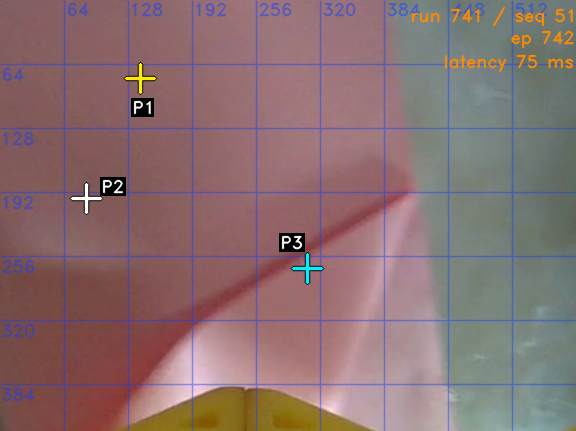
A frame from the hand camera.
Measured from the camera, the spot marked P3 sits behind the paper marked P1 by 0.03 meters.
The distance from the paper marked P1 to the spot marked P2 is 0.02 meters.
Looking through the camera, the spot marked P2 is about 0.10 meters away.
